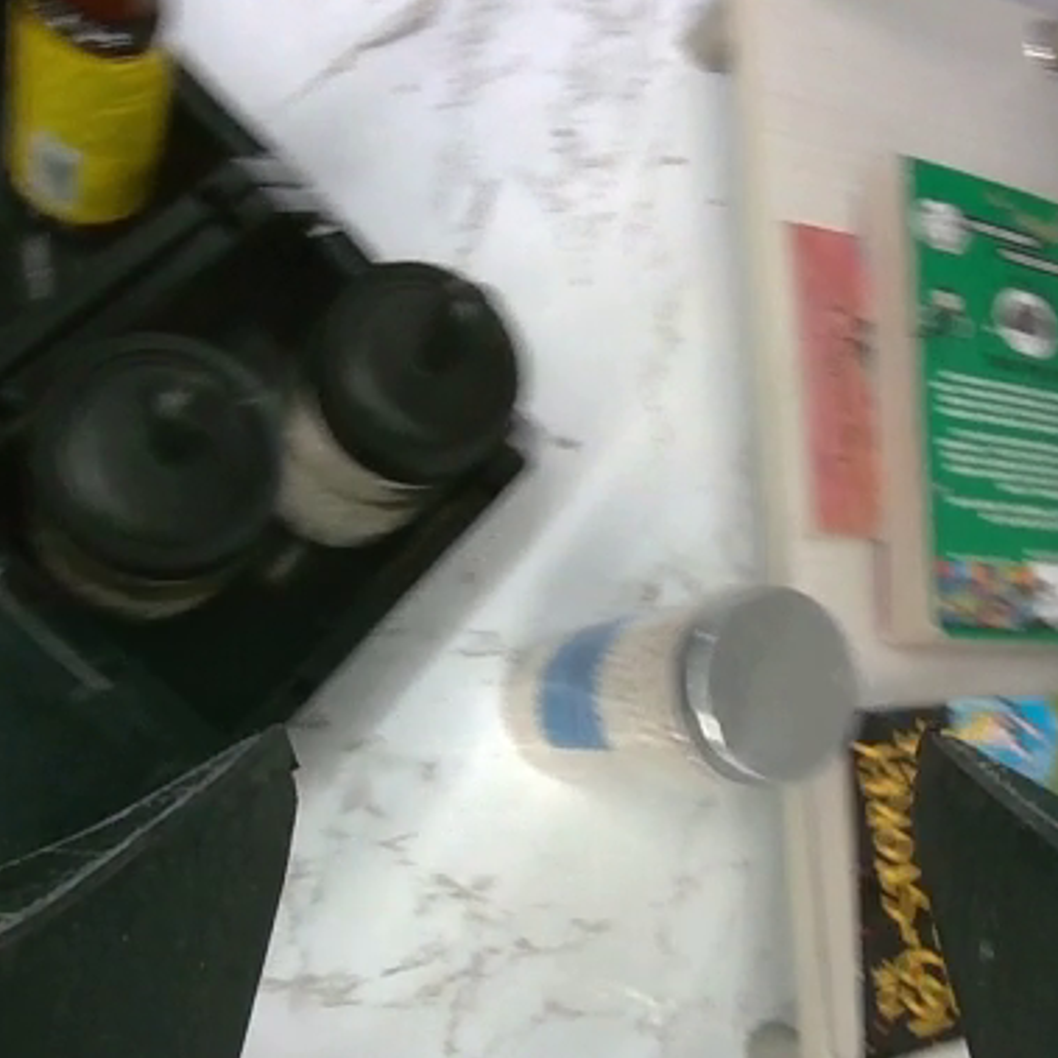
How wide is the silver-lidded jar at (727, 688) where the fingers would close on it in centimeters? ~5.0 cm
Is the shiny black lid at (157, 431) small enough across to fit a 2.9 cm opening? no
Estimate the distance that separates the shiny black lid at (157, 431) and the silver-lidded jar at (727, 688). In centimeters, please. ~16.2 cm
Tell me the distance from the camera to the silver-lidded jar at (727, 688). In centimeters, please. ~30.2 cm
